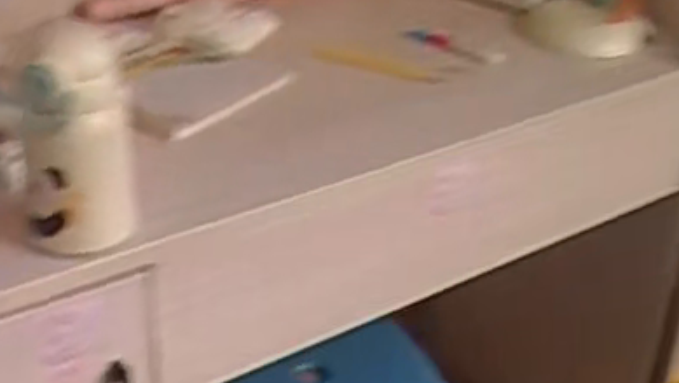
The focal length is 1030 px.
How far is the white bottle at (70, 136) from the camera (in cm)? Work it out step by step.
Edge pixels: (66, 18), (82, 254)
Actual size ≈ 18.6 cm
Apparent size = √((82 − 66)² + (254 − 18)²) = 237 px
Depth = focal length × actual size ÷ apparent size = 1030 × 18.6 ÷ 237 = 80.8 cm
